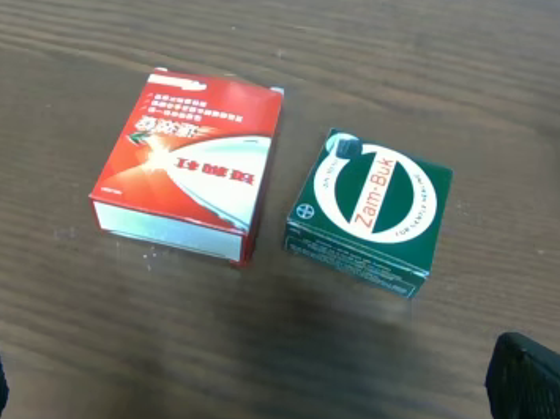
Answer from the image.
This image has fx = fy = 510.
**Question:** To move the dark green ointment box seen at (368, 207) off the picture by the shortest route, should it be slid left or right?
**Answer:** right

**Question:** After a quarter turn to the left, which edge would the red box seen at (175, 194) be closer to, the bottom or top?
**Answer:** bottom

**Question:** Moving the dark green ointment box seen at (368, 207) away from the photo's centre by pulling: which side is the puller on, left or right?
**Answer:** right

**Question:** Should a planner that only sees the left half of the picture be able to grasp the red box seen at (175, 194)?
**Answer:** yes

